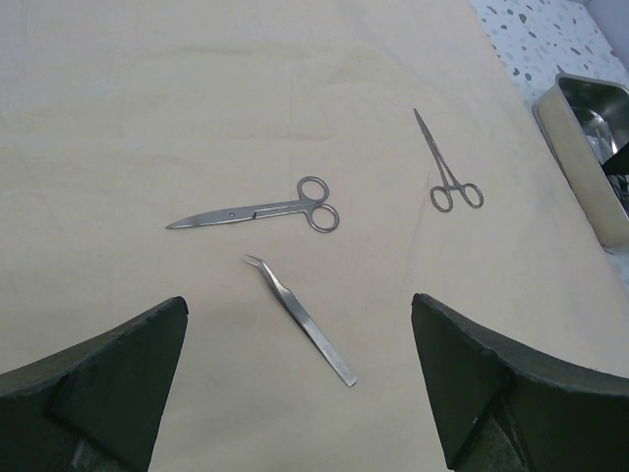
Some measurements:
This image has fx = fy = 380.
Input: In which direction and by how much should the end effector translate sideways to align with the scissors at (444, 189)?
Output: About 5.2 inches to the right.
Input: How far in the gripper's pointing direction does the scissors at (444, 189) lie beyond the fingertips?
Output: About 8.2 inches.
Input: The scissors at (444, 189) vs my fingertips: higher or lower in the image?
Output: The scissors at (444, 189) is higher in the image.
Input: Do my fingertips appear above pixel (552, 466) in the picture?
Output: Yes.
